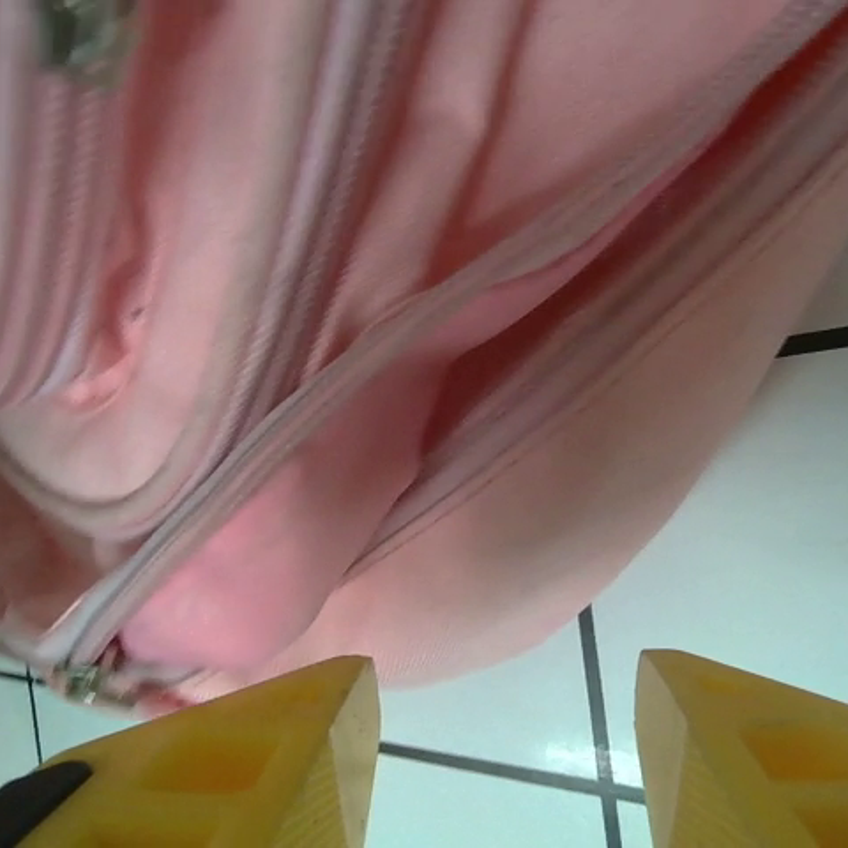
Left/right direction to push the metal zip slider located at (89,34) to the backpack located at (352,318): right.
The way the metal zip slider must go, vertically in the frame, to land at the backpack located at (352,318) is down.
